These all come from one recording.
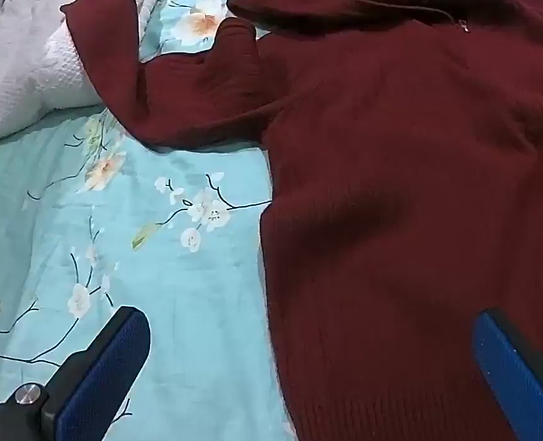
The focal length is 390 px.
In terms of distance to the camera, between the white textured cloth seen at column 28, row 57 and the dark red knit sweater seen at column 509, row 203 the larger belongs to the white textured cloth.
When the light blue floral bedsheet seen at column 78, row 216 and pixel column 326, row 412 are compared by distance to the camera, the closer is pixel column 326, row 412.
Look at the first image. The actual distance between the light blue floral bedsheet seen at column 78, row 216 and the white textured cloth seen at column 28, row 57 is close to twenty-five centimetres.
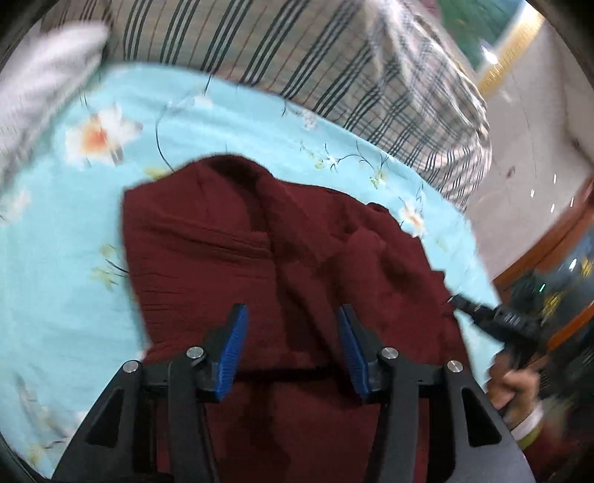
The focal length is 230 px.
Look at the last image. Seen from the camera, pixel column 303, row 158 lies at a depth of thirty-four centimetres.
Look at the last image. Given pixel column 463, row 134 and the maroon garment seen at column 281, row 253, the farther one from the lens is pixel column 463, row 134.
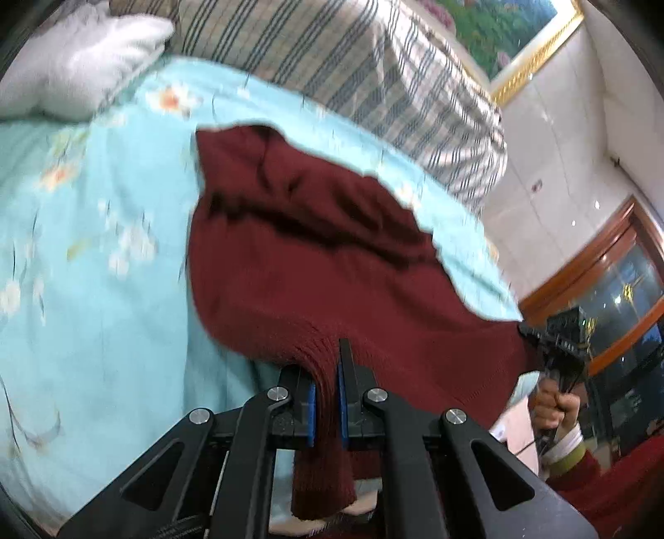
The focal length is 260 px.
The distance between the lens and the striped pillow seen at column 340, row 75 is forty-six centimetres.
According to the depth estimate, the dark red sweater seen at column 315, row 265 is twenty-eight centimetres from the camera.
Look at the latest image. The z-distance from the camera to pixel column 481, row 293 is fifty-six centimetres.
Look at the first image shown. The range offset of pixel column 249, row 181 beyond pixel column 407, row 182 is five centimetres.
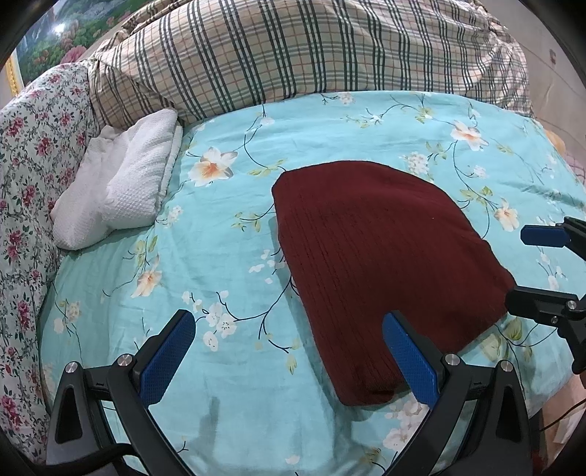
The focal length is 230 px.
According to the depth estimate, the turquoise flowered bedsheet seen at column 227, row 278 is twenty-six centimetres from the camera.
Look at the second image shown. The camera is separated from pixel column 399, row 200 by forty-seven centimetres.
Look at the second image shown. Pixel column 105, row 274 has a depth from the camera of thirteen centimetres.
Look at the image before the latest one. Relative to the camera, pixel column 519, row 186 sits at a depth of one hundred twenty-one centimetres.
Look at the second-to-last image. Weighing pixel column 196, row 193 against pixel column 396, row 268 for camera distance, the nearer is pixel column 196, row 193.
